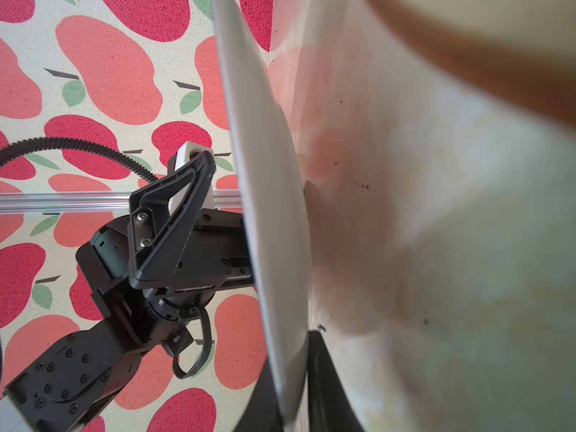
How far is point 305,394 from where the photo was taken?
75 mm

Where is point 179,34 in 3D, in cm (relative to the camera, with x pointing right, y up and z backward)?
(-17.4, 27.4, -38.3)

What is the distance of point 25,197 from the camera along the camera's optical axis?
646mm

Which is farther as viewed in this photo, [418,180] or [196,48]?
[196,48]

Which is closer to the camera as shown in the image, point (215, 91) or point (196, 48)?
point (196, 48)

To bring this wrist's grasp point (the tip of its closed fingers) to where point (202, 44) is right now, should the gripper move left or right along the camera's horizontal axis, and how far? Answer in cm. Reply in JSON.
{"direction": "left", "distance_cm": 14.5}

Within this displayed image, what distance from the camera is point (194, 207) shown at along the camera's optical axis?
0.493ft

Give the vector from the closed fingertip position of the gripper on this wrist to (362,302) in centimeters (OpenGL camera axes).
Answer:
(3.2, 1.0, -1.3)

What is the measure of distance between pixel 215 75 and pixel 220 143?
16.2cm

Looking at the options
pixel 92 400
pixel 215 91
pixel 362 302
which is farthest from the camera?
pixel 215 91

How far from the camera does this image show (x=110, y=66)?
1.372 ft

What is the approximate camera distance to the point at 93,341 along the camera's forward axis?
0.21m

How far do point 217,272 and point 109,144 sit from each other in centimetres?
53.4

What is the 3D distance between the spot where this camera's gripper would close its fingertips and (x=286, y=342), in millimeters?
27

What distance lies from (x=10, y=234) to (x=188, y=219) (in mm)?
785

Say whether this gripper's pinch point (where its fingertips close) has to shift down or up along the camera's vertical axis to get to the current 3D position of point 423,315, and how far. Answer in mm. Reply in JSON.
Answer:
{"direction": "up", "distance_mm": 19}

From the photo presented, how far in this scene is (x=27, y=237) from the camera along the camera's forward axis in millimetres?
628

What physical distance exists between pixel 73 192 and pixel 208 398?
60.1 centimetres

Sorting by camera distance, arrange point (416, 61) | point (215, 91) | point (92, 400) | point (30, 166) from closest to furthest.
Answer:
point (416, 61)
point (92, 400)
point (215, 91)
point (30, 166)

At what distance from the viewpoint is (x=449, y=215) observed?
0.197ft

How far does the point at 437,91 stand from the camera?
62 mm

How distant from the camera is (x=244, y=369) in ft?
1.85

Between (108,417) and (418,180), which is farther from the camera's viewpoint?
(108,417)

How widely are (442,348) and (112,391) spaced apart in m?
0.28

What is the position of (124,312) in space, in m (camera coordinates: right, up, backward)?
(-0.159, -0.088, -0.245)

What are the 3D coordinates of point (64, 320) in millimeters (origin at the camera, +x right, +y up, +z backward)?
(-492, -216, -560)

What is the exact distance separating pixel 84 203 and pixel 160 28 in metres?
0.52
